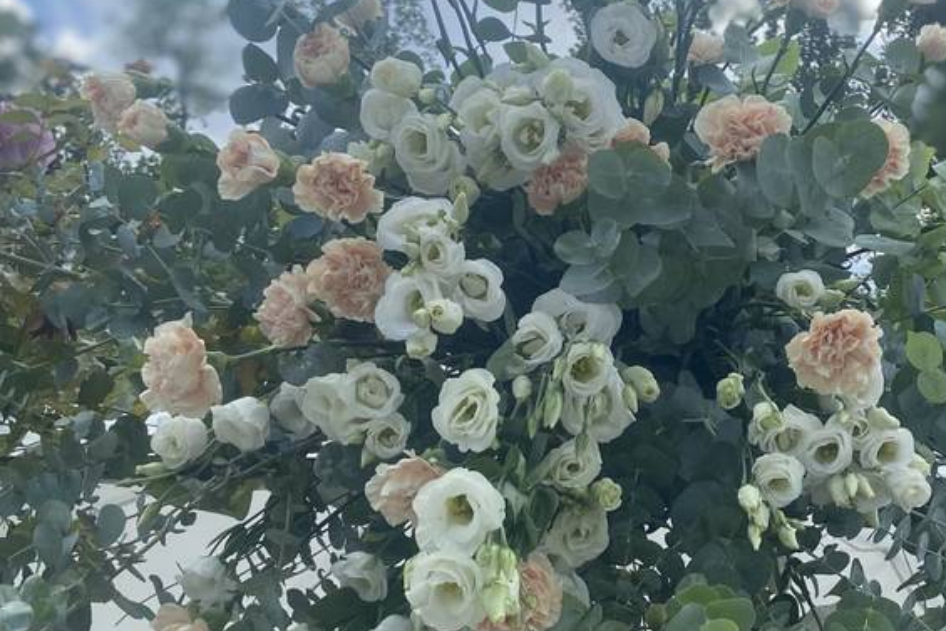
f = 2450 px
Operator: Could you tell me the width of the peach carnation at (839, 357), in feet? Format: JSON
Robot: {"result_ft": 0.2}
